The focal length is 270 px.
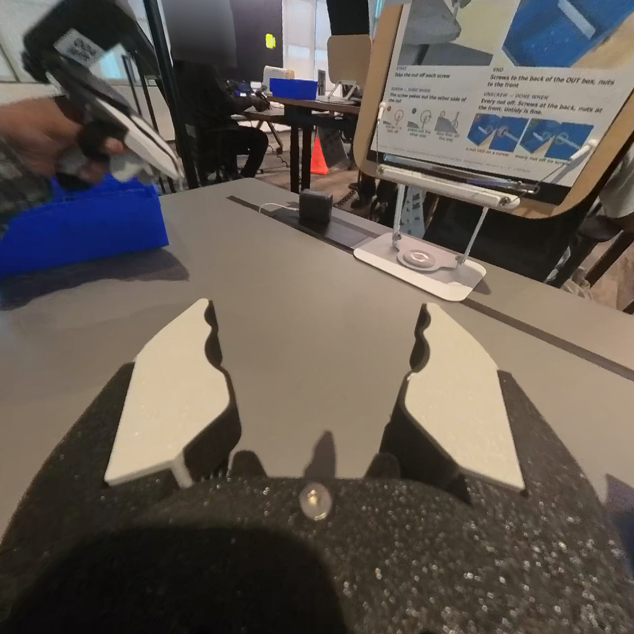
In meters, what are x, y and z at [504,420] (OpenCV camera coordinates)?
(0.048, 0.027, 0.069)

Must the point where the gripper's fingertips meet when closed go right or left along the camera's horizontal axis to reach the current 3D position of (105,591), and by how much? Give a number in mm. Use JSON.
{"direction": "left", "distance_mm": 31}

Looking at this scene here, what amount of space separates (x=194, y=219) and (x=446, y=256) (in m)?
0.57

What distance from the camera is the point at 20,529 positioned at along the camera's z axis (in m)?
0.05

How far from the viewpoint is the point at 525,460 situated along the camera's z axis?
0.06 metres

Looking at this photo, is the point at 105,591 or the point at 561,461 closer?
the point at 105,591

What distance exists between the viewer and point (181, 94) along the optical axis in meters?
1.88

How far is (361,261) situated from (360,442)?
0.35 m

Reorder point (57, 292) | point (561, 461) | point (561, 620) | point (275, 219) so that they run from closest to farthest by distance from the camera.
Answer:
point (561, 620) → point (561, 461) → point (57, 292) → point (275, 219)

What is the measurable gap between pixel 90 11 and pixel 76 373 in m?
0.36

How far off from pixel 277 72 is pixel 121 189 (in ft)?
9.11

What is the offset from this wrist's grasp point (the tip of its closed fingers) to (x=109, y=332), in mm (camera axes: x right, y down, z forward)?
(-273, 30, 207)

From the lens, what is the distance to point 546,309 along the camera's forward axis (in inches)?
17.34

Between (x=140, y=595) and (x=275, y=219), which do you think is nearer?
(x=140, y=595)

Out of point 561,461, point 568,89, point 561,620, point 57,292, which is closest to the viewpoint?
point 561,620

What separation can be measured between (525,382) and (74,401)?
0.51 meters

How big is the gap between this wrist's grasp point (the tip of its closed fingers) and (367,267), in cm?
38.7

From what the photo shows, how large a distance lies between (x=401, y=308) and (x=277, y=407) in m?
0.25

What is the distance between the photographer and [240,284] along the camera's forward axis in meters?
0.45

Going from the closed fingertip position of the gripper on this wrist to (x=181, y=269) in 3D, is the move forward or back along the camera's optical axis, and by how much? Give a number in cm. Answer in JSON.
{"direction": "forward", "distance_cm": 32.6}

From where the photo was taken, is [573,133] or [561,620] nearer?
[561,620]

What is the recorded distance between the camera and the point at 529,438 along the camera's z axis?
6.5 centimetres

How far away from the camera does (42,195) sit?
1.046 feet

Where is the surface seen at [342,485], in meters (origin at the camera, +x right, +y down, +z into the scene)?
(0.005, 0.033, 0.052)

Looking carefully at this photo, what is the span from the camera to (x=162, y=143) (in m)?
0.32

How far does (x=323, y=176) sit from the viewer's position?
365.4cm

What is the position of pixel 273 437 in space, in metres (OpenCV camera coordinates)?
(-0.043, 0.118, 0.262)
